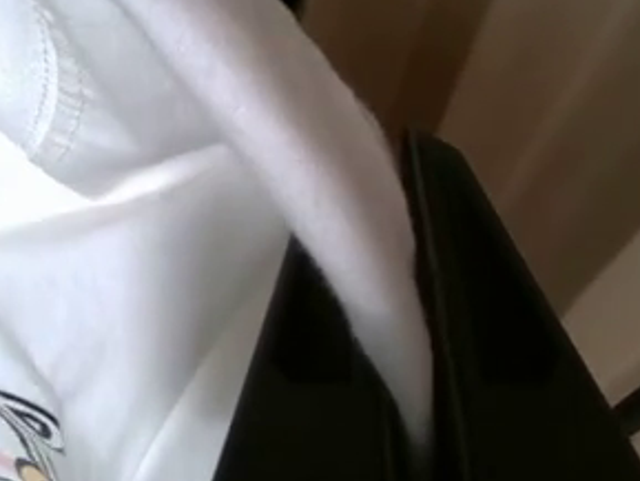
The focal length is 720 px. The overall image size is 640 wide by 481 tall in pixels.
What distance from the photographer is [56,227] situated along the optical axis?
16.2cm

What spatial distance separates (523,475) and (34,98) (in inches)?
4.33

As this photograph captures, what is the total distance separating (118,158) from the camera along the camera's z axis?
144 millimetres

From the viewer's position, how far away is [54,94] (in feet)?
0.439

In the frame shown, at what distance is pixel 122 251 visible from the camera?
0.155 metres

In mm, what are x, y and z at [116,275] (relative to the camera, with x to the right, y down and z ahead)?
(-45, 8, 158)

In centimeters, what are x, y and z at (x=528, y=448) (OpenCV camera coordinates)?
(2.3, 2.3, 8.0)

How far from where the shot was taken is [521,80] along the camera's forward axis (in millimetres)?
559

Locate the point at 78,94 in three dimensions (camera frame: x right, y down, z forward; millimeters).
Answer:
(-45, -28, 133)

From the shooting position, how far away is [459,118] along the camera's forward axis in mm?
634

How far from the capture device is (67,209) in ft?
0.525

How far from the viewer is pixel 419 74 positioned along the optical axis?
62.6 centimetres

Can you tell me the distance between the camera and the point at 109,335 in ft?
0.538
